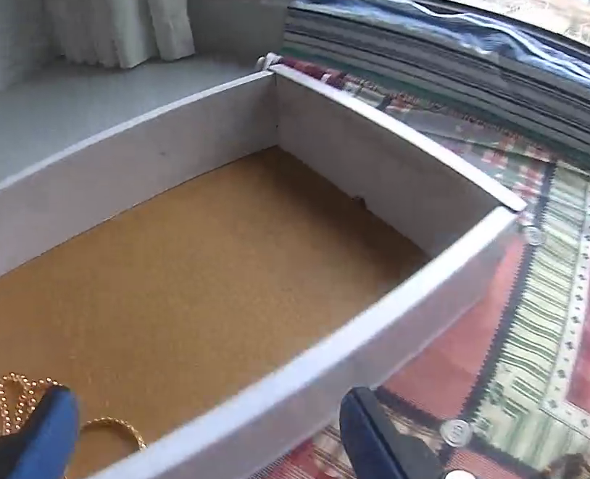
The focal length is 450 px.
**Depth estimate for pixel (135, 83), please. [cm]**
73.4 centimeters

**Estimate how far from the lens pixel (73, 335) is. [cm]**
33.8 centimeters

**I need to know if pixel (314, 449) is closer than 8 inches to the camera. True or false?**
false

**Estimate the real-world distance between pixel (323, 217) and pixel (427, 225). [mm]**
106 millimeters

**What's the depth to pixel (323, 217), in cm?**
44.5 centimeters

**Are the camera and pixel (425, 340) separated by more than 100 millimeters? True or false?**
true

